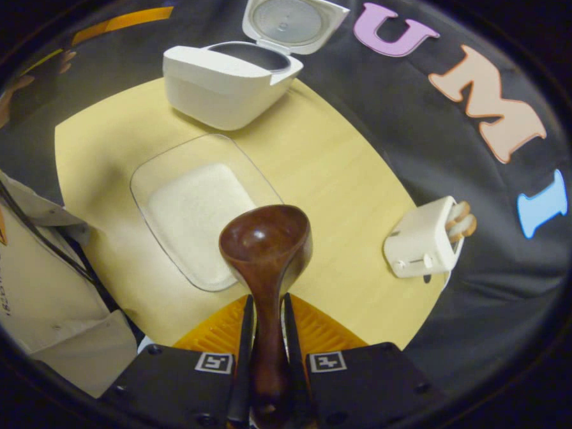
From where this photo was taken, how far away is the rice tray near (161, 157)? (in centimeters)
32.7
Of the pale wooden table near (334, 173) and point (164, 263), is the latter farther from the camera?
no
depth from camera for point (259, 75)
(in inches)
9.3
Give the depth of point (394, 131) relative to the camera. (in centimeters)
58.1
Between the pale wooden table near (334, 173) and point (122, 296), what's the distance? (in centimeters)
52.4
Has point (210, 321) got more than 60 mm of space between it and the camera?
yes
